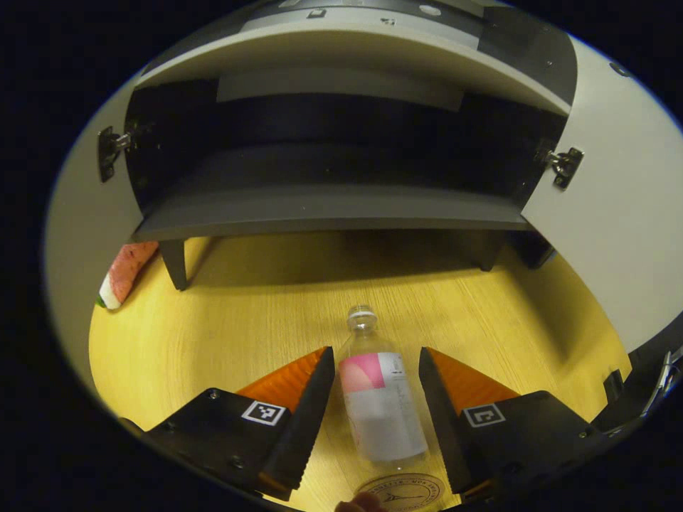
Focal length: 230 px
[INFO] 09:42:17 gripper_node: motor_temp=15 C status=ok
How far does the camera sit from the yellow wooden counter near (245, 328)? Answer in a sentence.
I'd say 22.3 cm.
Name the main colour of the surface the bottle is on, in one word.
Yellow
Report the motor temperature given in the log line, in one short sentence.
The motor temperature is 15 C.
I'm trying to figure out if the point at (223, 258) or the cabinet near (331, 207) is closer to the camera. Which? Tell me briefly.
Going with the cabinet near (331, 207).
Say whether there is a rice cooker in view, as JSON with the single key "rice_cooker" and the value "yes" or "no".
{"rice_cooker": "no"}
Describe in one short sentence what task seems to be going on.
The gripper seems to be about to pick up a clear bottle in front of an open cabinet.
